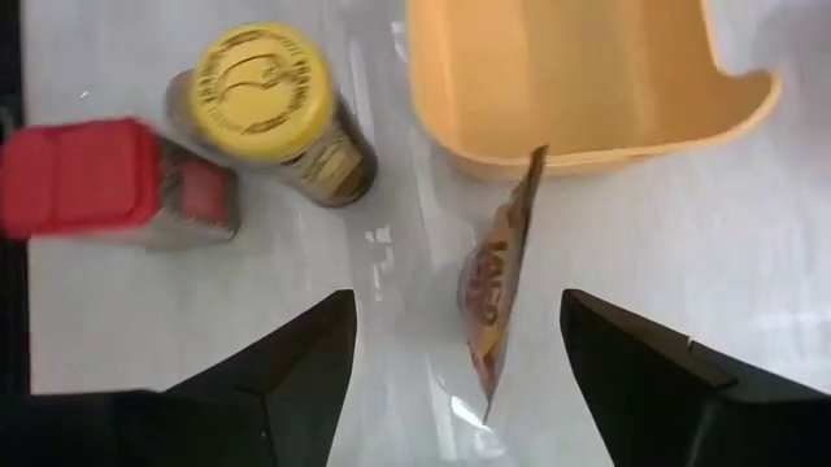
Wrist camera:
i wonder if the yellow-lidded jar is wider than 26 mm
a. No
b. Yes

b

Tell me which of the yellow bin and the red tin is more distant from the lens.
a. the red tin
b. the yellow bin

b

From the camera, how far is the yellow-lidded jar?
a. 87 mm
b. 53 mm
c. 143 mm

c

